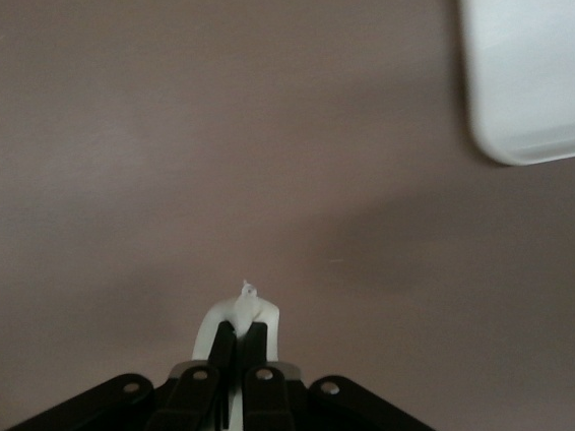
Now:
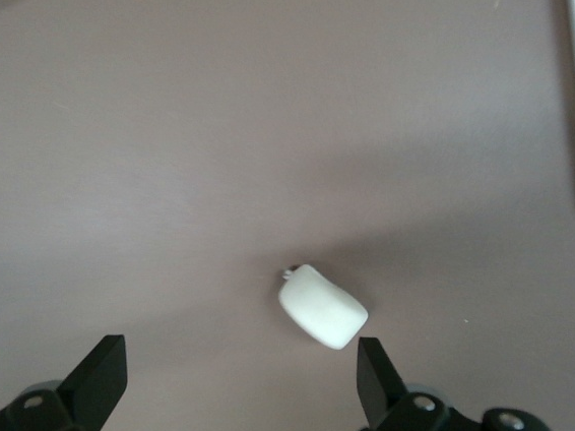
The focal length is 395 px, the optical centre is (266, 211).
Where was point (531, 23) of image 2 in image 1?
out of view
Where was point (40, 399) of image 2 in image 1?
on the gripper
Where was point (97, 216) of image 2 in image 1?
out of view
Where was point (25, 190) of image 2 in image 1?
out of view
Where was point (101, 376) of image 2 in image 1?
on the gripper
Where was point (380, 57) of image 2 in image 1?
out of view
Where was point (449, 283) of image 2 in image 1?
[319, 219]
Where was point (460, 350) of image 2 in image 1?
[332, 290]
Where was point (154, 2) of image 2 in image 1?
out of view
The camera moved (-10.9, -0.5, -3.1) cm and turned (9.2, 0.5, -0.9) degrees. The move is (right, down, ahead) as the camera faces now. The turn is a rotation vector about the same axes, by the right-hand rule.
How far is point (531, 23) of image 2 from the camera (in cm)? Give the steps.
In image 1: out of view, so can't triangulate
Depth ≈ 29.6 cm
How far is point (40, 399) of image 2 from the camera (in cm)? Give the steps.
In image 1: it moves with the camera, so can't triangulate
Depth ≈ 10.5 cm
